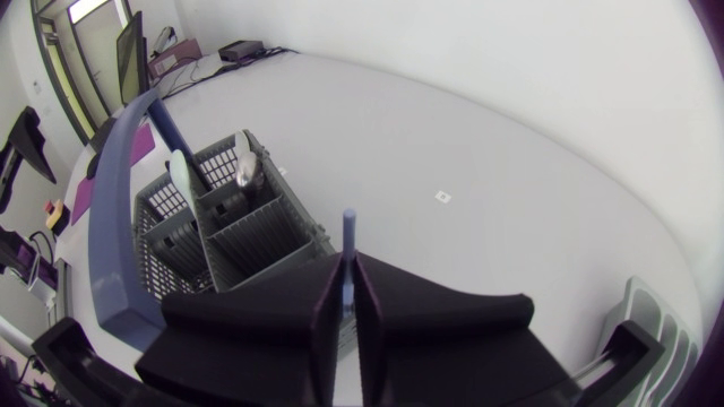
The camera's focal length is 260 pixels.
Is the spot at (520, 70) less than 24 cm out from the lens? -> No.
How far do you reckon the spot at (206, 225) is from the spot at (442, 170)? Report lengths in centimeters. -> 30.0 cm.
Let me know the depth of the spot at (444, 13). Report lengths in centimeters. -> 39.5 cm.
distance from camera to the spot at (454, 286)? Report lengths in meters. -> 0.235 m.
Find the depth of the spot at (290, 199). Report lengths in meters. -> 0.180 m.
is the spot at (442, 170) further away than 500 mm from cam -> No.
